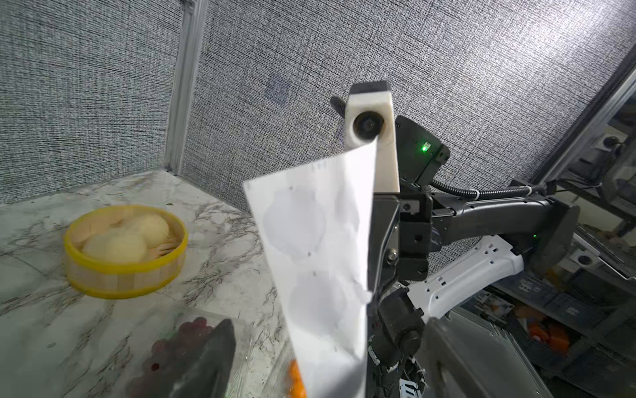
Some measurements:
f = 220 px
Which is closer to the camera if you compare point (x=122, y=313) and point (x=214, y=97)?
Options: point (x=122, y=313) | point (x=214, y=97)
-> point (x=122, y=313)
Depth estimate for point (x=176, y=242), please.
Options: 44.1 centimeters | 24.2 centimeters | 13.3 centimeters
-> 44.1 centimeters
How far are the yellow bamboo steamer near (x=125, y=281) and point (x=122, y=313) from each other?
Options: 2.4 centimeters | 4.5 centimeters
-> 4.5 centimeters
Find the distance between point (x=214, y=97) and point (x=176, y=242).
Options: 19.3 centimeters | 42.6 centimeters | 28.7 centimeters | 63.3 centimeters
-> 42.6 centimeters
Does point (x=83, y=134) appear deeper in the image than the yellow bamboo steamer near (x=125, y=281)?
Options: No | Yes
-> Yes
